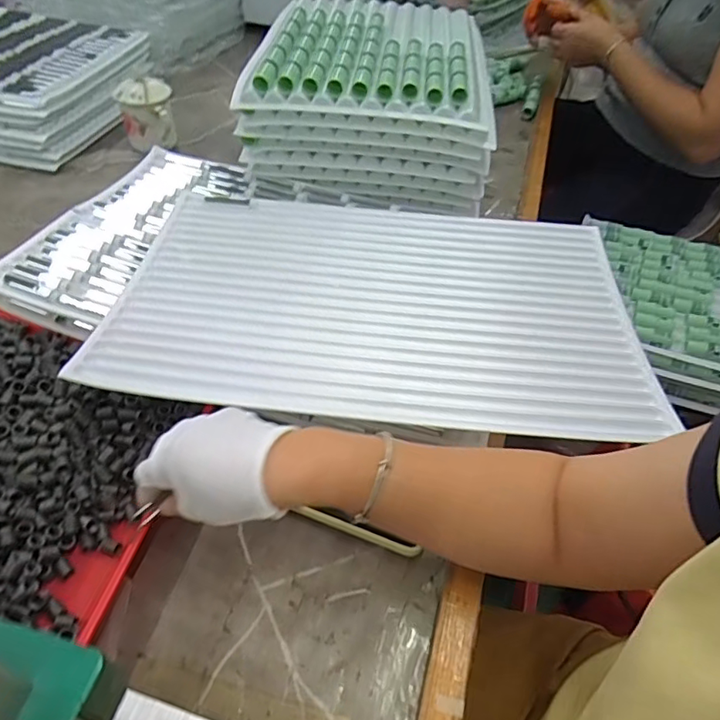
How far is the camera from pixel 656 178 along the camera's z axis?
107.1cm

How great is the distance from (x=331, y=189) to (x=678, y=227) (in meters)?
0.876

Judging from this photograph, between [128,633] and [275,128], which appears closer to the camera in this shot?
[128,633]

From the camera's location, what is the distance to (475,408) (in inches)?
17.09

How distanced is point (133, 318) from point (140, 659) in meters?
0.281

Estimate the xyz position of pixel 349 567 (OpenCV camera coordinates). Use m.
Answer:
(-0.008, 0.173, 0.438)

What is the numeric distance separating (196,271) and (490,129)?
1.239ft

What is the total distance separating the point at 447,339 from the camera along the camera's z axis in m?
0.499

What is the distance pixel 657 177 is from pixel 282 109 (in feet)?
2.669

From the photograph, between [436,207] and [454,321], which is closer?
[454,321]

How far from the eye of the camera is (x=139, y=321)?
1.598ft

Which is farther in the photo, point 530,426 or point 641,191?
point 641,191

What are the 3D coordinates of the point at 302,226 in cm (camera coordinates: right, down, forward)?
(-6.5, -15.4, 61.9)

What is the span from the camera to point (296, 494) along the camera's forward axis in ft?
1.121

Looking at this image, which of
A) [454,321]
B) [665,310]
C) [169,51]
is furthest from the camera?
[169,51]

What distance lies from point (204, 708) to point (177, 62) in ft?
3.791

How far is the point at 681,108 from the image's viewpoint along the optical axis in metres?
0.907

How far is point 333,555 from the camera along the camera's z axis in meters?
0.444

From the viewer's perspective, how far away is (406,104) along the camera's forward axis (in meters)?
0.634

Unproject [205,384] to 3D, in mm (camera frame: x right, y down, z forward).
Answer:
(-125, 20, 432)

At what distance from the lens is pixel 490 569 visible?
37.4cm

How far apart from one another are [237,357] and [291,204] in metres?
0.263

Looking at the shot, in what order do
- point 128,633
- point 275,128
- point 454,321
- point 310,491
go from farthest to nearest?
point 275,128 > point 454,321 > point 128,633 > point 310,491
